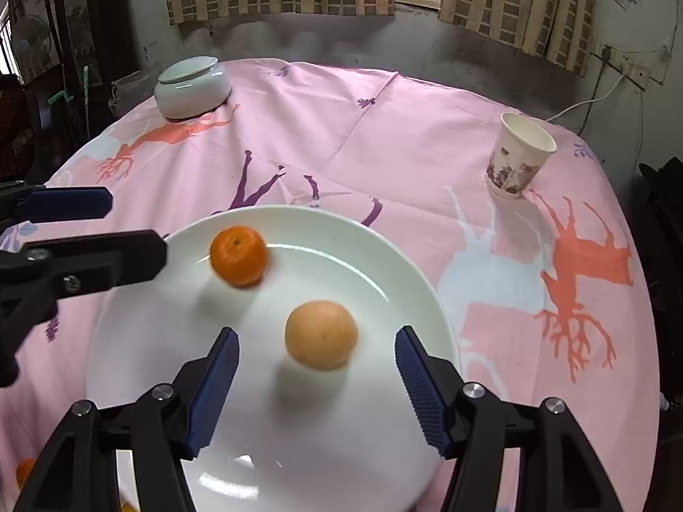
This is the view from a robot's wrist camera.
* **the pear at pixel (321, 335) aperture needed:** 5 cm
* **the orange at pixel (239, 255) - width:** 5 cm
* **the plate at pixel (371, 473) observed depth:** 14 cm
